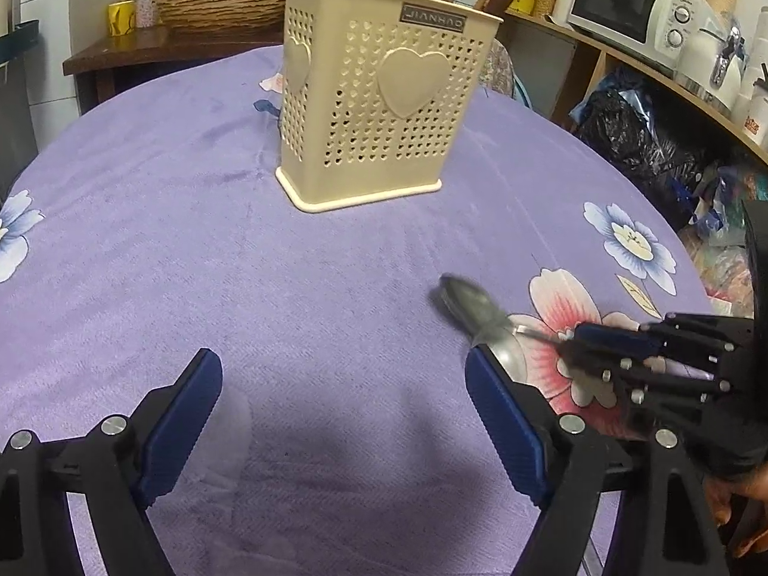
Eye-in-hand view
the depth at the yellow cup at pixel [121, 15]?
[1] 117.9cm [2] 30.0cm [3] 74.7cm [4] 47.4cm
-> [3] 74.7cm
